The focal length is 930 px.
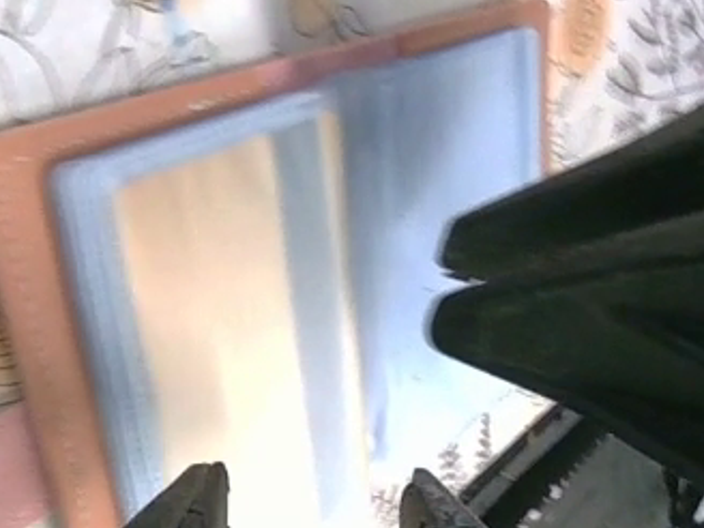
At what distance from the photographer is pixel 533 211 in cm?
18.9

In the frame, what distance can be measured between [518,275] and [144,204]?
6.7cm

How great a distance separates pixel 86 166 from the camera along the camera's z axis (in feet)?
0.457

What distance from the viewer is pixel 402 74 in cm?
20.4

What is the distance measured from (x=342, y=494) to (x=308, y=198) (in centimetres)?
7.1

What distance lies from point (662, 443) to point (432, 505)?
0.226ft

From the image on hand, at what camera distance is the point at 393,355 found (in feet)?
0.704

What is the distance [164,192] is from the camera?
15.3 cm

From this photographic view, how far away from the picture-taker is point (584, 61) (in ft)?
0.899

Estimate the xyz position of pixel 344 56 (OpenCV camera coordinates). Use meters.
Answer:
(-0.002, -0.041, 0.191)

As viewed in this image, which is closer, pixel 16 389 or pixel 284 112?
pixel 16 389

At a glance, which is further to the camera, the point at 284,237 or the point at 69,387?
the point at 284,237

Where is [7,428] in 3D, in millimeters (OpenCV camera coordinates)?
(-55, 26, 143)

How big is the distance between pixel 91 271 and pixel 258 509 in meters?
0.069

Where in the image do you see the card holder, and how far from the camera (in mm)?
(245,275), 170 mm

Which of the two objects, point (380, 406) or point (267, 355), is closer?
point (267, 355)

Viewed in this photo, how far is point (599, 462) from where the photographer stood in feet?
1.104

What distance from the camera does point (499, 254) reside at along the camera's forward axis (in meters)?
0.194
